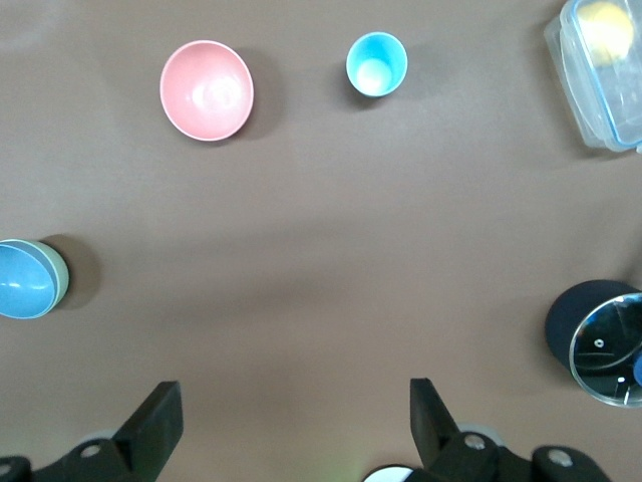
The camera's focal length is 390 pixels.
Compute the depth of point [223, 171] in camera coordinates.
approximately 61.8 cm

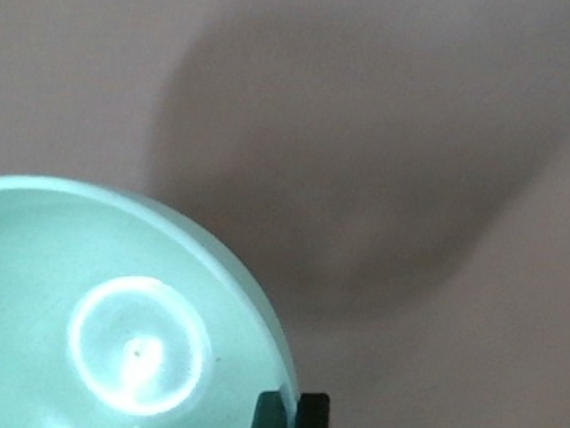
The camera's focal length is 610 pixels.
Compute the depth of point [250, 174] in camera coordinates.
approximately 25.3 cm

